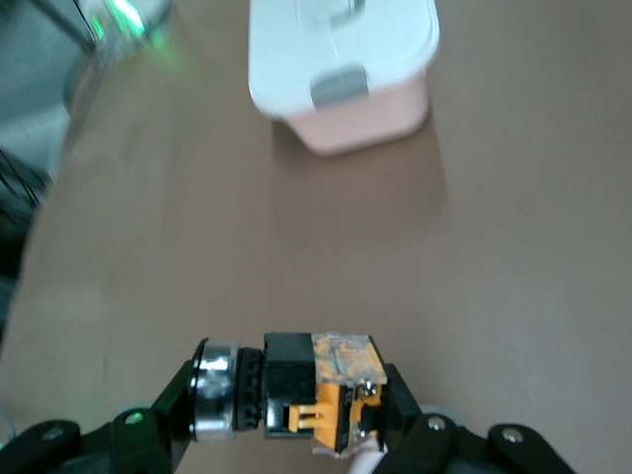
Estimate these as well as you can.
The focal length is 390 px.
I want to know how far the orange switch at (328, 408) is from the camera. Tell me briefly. Estimated at 124 mm.
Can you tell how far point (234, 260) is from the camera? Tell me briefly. Somewhere near 593 mm.
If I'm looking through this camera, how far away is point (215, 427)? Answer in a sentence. It's roughly 126 mm from the lens.
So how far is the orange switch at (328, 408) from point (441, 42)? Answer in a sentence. I'd say 628 mm.
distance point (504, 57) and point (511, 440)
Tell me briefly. Looks like 594 mm.
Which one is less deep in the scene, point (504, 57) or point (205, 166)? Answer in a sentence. The nearer one is point (504, 57).
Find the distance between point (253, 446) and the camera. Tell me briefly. Roughly 485 mm.
